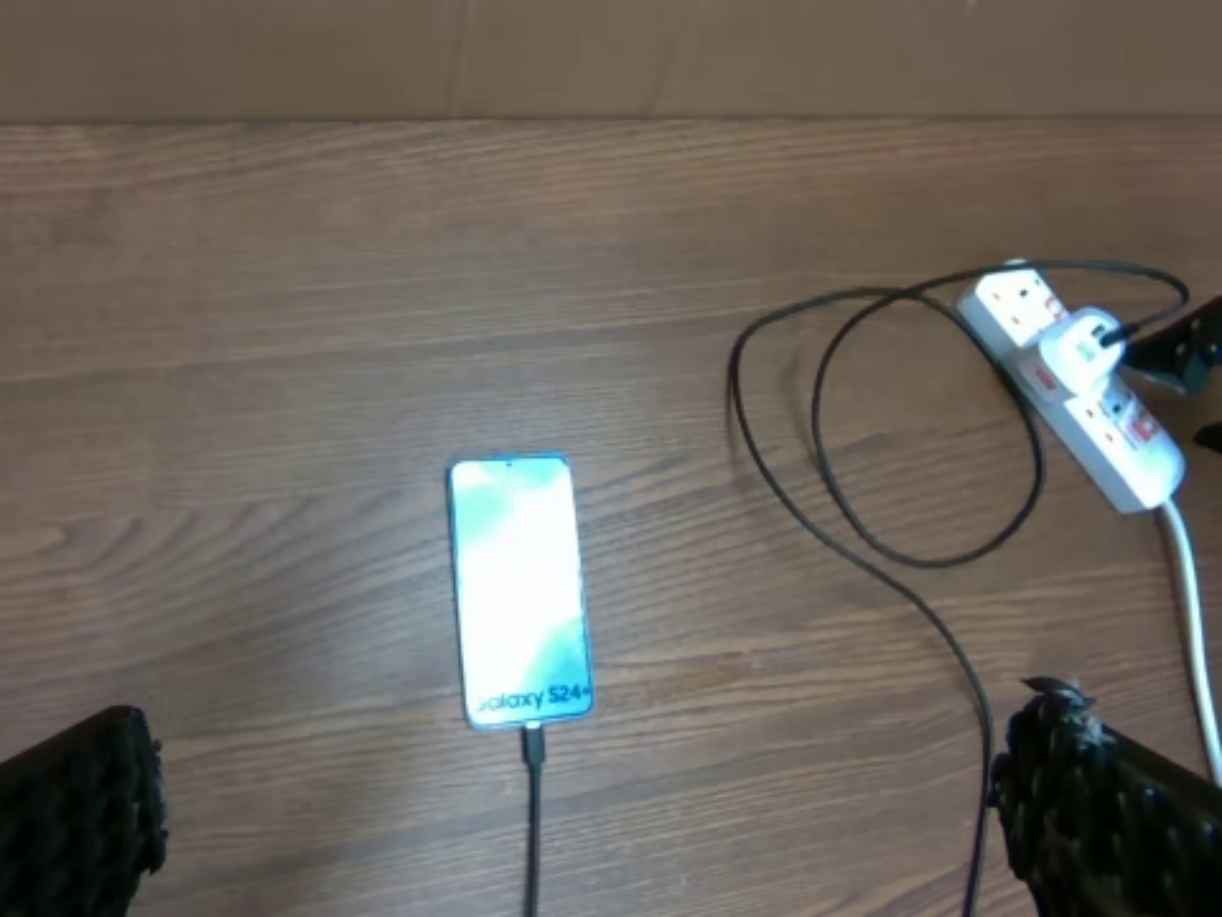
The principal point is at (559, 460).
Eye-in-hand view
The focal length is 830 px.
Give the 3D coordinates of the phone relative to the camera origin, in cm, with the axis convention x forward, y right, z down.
(49.8, -2.4, 6.7)
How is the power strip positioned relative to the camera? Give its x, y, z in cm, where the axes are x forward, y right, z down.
(57.8, 33.9, -8.4)
